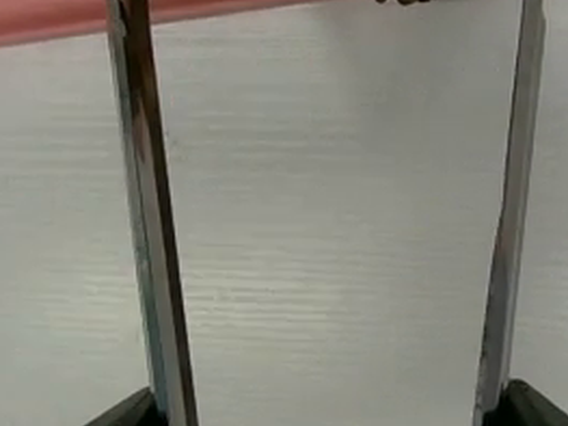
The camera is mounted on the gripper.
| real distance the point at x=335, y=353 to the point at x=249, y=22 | 102mm |
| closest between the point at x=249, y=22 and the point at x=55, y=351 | the point at x=249, y=22 |
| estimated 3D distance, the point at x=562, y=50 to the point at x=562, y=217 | 46mm |
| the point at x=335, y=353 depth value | 265mm |
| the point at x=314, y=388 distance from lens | 270mm |
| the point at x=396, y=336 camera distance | 259mm |
